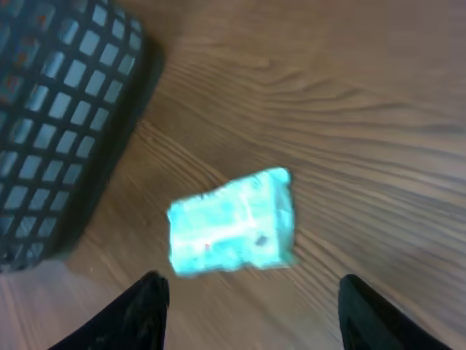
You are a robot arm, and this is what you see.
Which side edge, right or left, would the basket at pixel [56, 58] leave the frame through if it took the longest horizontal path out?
Right.
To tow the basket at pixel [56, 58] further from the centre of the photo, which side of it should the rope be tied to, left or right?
Left.
